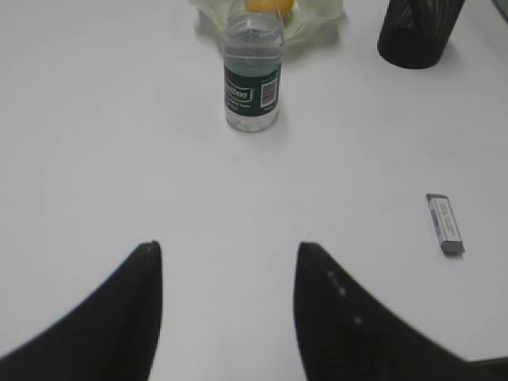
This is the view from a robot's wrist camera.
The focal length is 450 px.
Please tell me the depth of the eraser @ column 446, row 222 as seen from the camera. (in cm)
39.3 cm
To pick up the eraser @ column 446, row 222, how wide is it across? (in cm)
1.9 cm
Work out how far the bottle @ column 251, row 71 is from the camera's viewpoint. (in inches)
16.6 in
